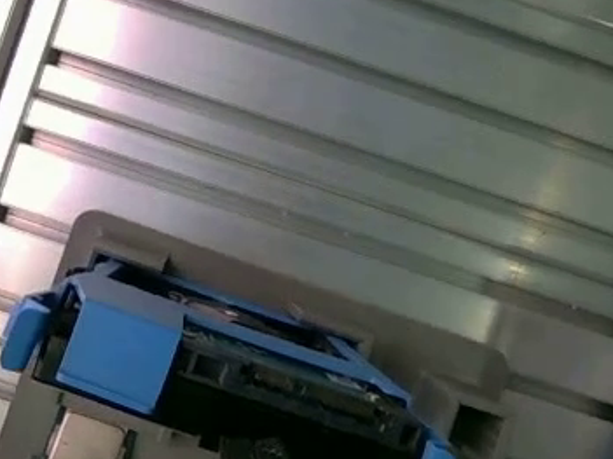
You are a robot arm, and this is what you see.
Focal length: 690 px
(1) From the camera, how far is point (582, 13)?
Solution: 13.9in
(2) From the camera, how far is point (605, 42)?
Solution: 13.9in
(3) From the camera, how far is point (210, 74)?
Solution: 12.8in
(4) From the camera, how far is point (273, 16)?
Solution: 13.0in
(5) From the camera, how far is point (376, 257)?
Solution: 13.4in
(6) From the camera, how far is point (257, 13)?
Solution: 12.9in
